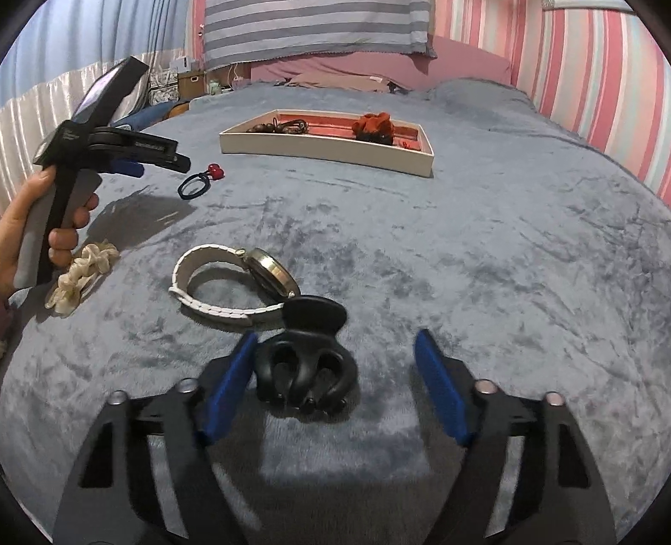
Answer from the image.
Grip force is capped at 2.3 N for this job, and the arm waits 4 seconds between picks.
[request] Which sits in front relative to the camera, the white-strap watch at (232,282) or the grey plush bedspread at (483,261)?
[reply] the white-strap watch
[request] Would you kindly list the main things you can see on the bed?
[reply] I can see a wristwatch, a black claw hair clip, a cream scrunchie, a dark hair tie with a red bauble, a shallow box with hair accessories in it, and some pillows.
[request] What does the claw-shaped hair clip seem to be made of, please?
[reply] It looks like plastic.
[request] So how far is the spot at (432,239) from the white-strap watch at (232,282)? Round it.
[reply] 17 cm
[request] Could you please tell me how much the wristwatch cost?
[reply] Sorry, the photo can't show that.
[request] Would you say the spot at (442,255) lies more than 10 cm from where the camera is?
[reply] yes
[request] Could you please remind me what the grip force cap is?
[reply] It is 2.3 N.
